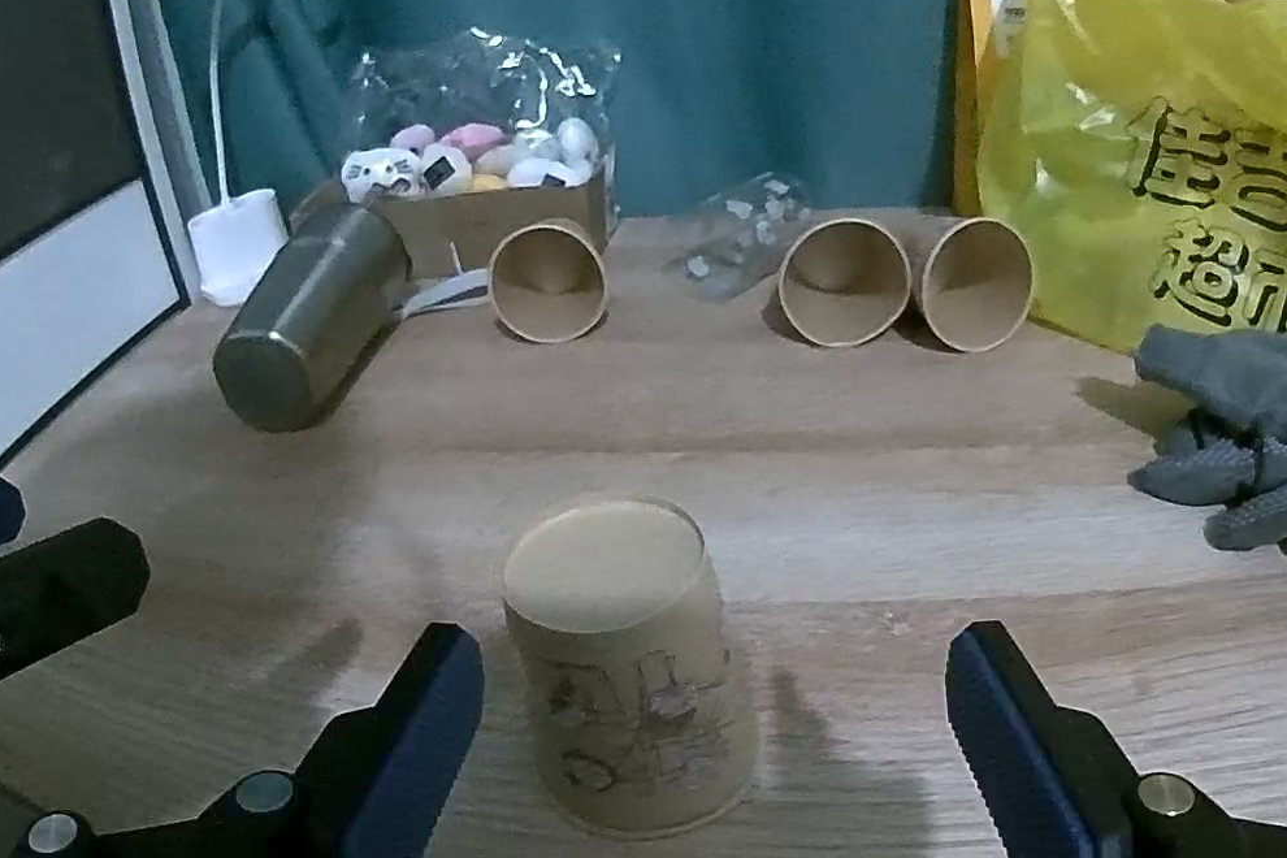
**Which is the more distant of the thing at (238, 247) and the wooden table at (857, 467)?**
The thing at (238, 247) is further.

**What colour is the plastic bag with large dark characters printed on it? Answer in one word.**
Yellow

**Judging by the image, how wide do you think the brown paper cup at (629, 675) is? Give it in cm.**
5.3 cm, roughly.

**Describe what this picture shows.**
An open gripper reaches toward an upside-down paper cup on a wooden table, with more paper cups, a metal tumbler, a glove and some bags further back.

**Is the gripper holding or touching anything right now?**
No, the gripper is open and isn't holding anything.

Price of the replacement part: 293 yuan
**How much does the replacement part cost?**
293 yuan

